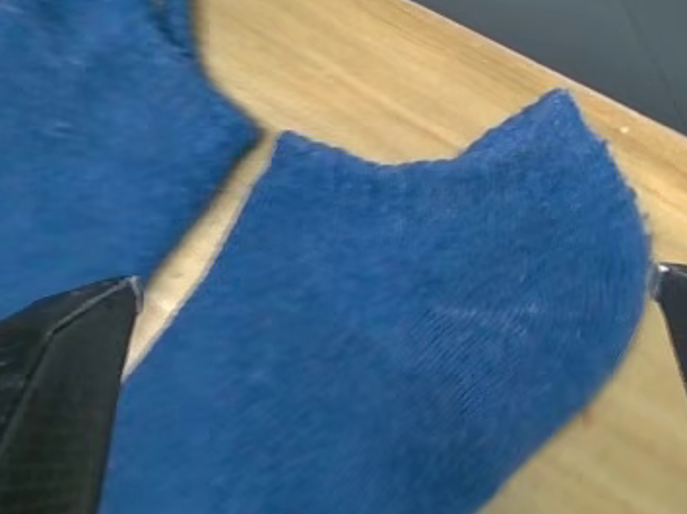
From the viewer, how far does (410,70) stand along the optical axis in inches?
8.02

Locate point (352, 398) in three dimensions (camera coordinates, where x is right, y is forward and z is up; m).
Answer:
(0.002, 0.187, -0.034)

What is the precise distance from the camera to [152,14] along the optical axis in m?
0.21

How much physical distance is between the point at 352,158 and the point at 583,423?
0.09 metres

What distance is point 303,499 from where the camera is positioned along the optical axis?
0.598 ft

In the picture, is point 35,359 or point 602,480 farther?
point 602,480

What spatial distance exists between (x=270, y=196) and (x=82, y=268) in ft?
0.18

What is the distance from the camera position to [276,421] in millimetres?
189

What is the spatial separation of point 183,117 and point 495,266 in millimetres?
93

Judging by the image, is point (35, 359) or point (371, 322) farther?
point (371, 322)

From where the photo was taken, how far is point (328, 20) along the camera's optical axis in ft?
0.69

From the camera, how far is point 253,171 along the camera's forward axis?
0.20 m

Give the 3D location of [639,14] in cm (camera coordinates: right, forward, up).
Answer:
(34.3, 86.4, 28.1)

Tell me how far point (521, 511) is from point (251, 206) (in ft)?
0.33

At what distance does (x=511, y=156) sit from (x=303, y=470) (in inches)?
3.68

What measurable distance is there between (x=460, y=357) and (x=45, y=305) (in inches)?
4.61

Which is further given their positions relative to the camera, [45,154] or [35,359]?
[45,154]

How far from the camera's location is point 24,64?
0.705 ft

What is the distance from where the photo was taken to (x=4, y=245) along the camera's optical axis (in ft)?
0.69

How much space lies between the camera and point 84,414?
0.272 feet

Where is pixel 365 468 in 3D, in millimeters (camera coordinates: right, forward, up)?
(5, 182, -50)
